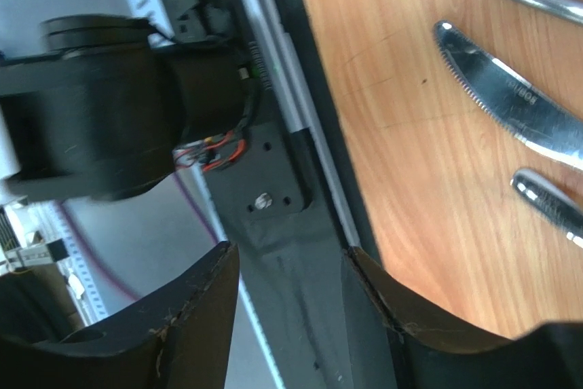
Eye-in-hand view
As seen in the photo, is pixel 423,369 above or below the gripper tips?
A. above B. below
B
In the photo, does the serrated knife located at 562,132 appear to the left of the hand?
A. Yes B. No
B
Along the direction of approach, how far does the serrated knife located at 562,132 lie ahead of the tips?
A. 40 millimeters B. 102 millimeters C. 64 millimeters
C
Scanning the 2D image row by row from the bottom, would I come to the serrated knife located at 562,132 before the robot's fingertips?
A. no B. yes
A
